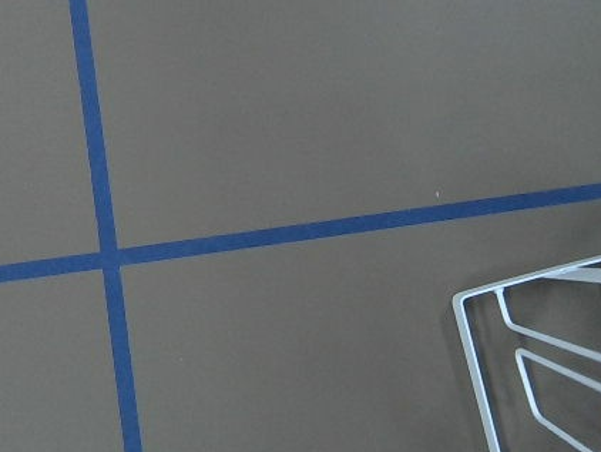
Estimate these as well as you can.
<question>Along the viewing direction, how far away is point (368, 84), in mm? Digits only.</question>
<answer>401</answer>
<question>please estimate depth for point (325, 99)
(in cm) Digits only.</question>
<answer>39.8</answer>
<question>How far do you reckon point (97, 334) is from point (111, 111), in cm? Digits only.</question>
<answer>12.9</answer>
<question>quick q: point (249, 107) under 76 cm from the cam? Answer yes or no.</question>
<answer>Yes</answer>
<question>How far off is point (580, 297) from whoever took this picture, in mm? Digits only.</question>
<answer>409</answer>
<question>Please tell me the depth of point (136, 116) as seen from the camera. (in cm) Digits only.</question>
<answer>38.4</answer>
